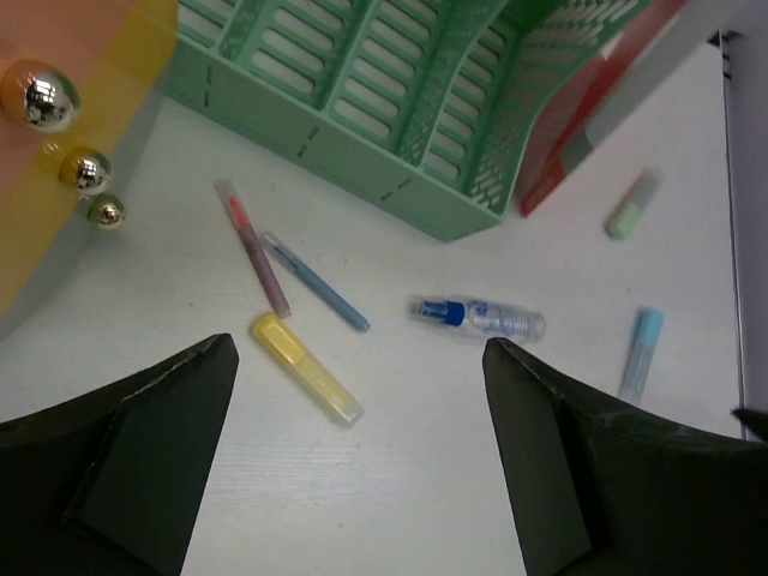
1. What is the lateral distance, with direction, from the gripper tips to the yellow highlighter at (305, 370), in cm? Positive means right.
-5.2
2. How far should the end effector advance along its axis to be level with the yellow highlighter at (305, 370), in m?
0.112
